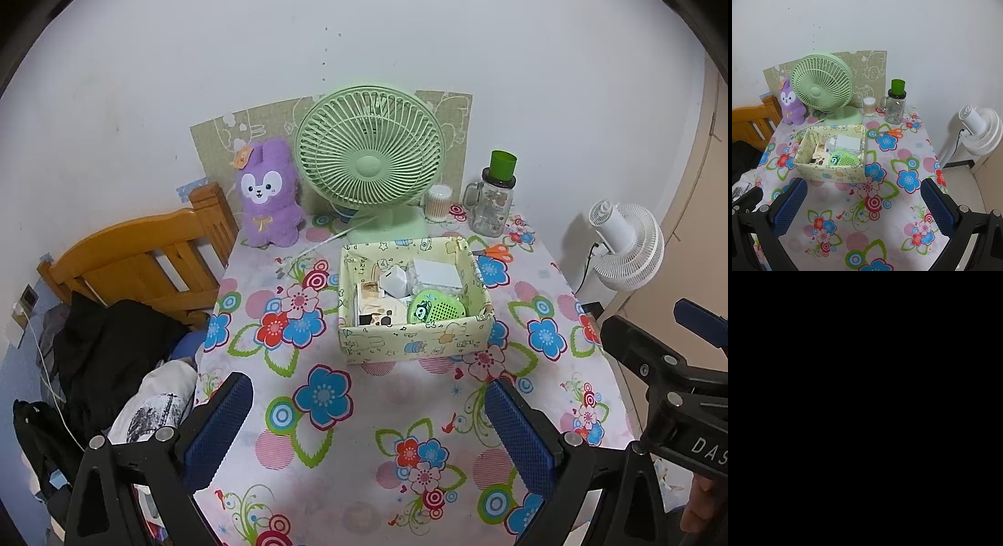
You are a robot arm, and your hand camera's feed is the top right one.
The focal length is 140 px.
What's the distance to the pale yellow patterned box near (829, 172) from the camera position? 34.1 centimetres
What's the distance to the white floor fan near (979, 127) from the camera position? 53.2 centimetres
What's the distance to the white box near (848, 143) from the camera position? 42.3 centimetres
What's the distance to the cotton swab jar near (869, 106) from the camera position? 58.5 centimetres
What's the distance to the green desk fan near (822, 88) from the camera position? 36.8 centimetres
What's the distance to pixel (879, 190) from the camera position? 37.8 centimetres
